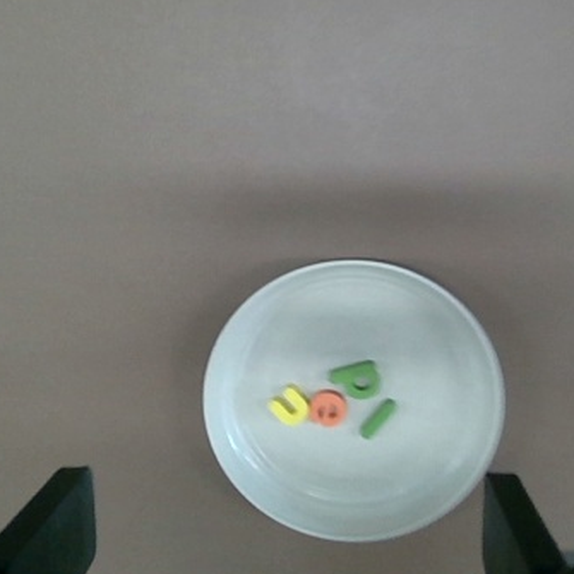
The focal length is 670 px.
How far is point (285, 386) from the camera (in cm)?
46.0
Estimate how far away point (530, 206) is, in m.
0.436
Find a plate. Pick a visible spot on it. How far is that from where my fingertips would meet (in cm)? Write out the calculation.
Where the fingertips would meet: pixel (294, 485), depth ≈ 16.4 cm
Plate: pixel (331, 482), depth ≈ 46.8 cm
Ahead = object depth − fingertip depth = 46.8 − 16.4 = 30.4 cm
Right of the fingertips ≈ 0.6 cm
Down from the fingertips ≈ 10.9 cm
Straight-line distance = √(ahead² + right² + down²) = √(30.4² + 0.6² + 10.9²) = 32.3 cm
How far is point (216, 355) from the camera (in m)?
0.438
